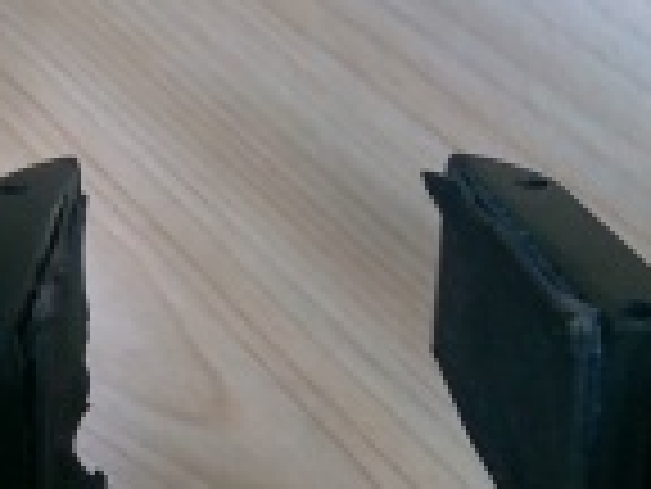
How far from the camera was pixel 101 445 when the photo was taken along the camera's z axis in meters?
0.157

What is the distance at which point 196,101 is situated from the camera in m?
0.154

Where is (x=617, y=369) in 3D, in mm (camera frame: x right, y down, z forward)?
(20, 8, 72)

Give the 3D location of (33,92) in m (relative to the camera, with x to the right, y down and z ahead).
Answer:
(-0.047, -0.024, 0.152)

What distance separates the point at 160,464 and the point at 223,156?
1.98 inches

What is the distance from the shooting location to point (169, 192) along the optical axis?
0.509 feet

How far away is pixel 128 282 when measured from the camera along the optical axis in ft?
0.511

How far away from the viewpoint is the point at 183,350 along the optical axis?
157 mm

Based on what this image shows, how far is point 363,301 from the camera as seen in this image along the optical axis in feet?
0.523

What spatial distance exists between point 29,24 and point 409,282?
2.88 inches

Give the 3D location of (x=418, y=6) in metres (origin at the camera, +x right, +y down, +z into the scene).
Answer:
(0.014, -0.038, 0.156)

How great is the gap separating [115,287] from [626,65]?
88 millimetres

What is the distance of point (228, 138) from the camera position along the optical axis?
15.5 cm

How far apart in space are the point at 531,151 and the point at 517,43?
0.017 metres

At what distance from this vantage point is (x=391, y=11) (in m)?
0.156

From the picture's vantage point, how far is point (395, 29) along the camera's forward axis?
156mm
